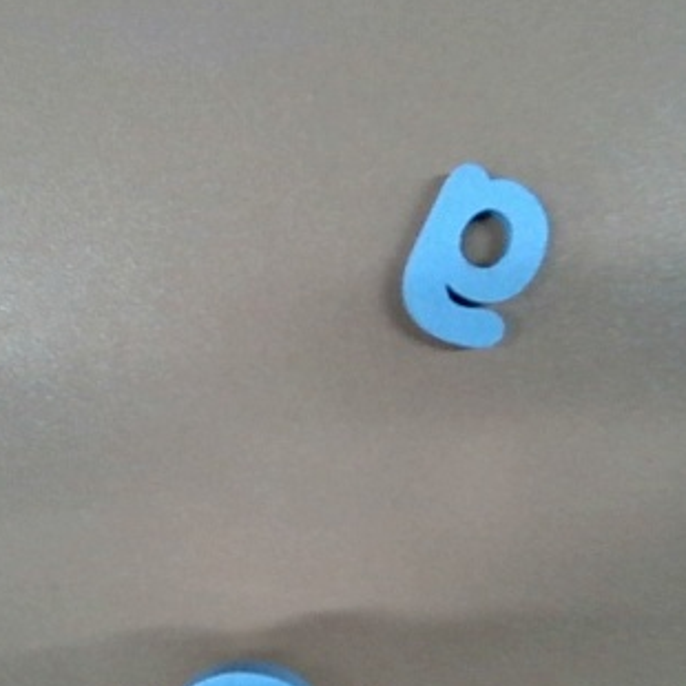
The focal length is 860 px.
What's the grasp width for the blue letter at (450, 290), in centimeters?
2.3 centimeters.
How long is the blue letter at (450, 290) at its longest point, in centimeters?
3.4 centimeters.
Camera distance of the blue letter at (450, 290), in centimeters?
17.3 centimeters.
